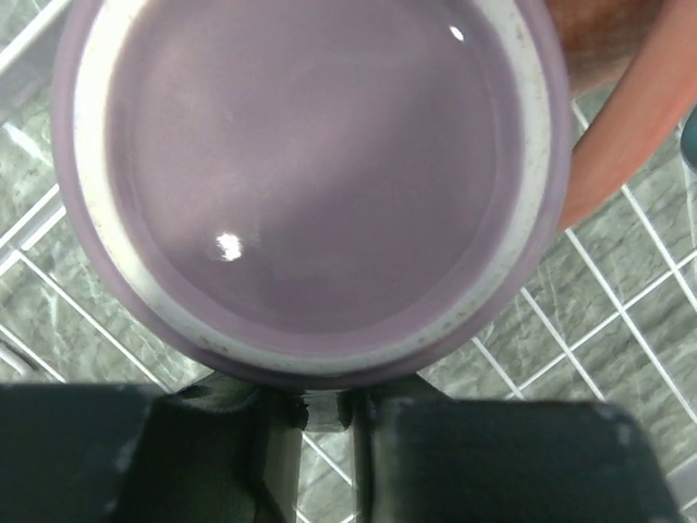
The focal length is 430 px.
So which is further, the spot at (54, 244) or the spot at (623, 372)? Use a full sentence. Answer: Measured from the camera, the farther of the spot at (54, 244) and the spot at (623, 372) is the spot at (623, 372).
So which is further, the spot at (271, 92) or the spot at (23, 332)? Use a full sentence. Answer: Measured from the camera, the farther of the spot at (271, 92) and the spot at (23, 332) is the spot at (23, 332).
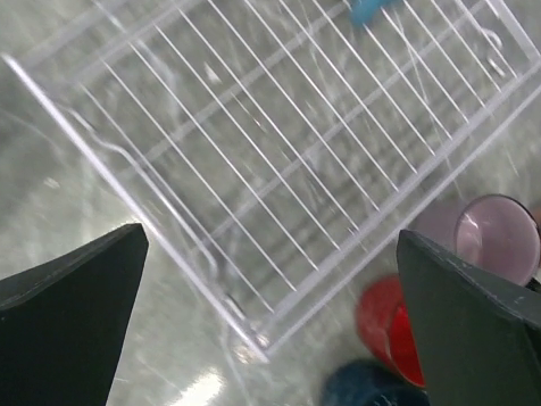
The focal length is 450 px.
So which is further, the spot at (64, 287) or the spot at (60, 64)? Use a full sentence. Answer: Measured from the camera, the farther of the spot at (64, 287) and the spot at (60, 64) is the spot at (60, 64).
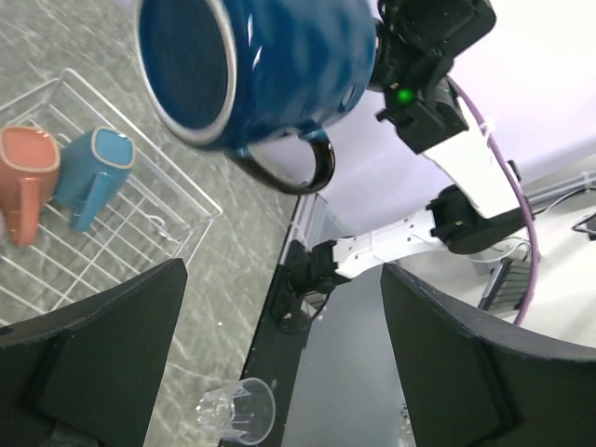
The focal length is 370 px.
So which is further, the spot at (369, 353) or the spot at (330, 54)? Use a full sentence. Answer: Measured from the camera, the farther of the spot at (369, 353) and the spot at (330, 54) is the spot at (369, 353).
